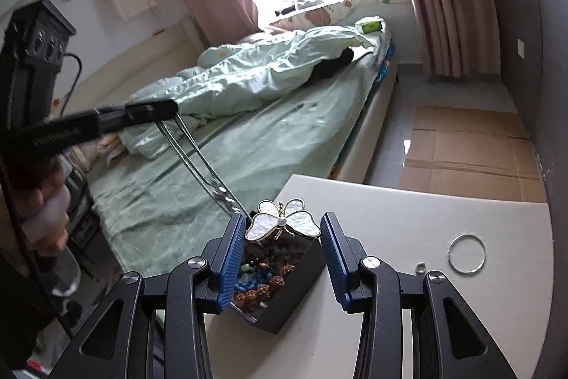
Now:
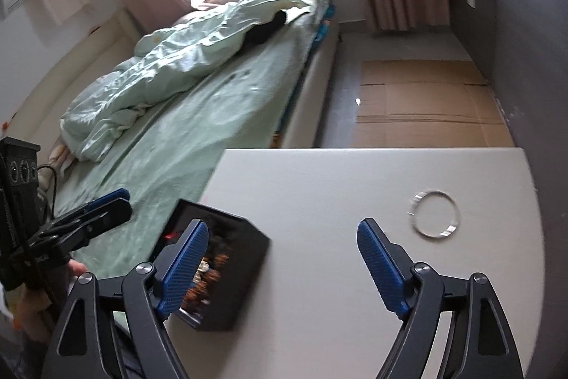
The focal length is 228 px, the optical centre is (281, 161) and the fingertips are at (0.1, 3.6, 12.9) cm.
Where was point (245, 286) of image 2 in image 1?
[298, 296]
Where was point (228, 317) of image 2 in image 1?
[278, 321]
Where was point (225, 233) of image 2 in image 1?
[289, 247]
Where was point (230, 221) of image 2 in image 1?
[296, 237]
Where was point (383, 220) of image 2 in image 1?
[421, 251]
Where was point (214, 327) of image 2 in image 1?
[266, 327]
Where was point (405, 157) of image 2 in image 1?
[449, 203]
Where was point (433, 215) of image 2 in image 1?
[465, 254]
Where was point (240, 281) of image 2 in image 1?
[296, 290]
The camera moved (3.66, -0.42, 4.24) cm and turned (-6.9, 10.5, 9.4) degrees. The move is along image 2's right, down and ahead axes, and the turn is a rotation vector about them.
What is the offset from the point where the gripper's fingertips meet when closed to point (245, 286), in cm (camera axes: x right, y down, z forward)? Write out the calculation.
Match in image 1: (298, 296)
Lens distortion: too large to triangulate
Depth by eye: about 20.2 cm
Right of the camera: about -3.7 cm
Down from the camera: about 12.5 cm
Offset = (right, down, depth) - fingertips = (-3.7, 12.5, 20.2) - (0.1, 3.6, 12.9) = (-3.8, 8.9, 7.3) cm
If I closed now, would that point be between the fingertips? no
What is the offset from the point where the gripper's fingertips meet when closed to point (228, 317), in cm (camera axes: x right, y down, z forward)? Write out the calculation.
Match in image 1: (278, 321)
Lens distortion: too large to triangulate
Depth by eye: about 17.9 cm
Right of the camera: about -5.2 cm
Down from the camera: about 15.1 cm
Offset = (right, down, depth) - fingertips = (-5.2, 15.1, 17.9) - (0.1, 3.6, 12.9) = (-5.3, 11.5, 5.0) cm
If I closed now, would that point be between the fingertips? no
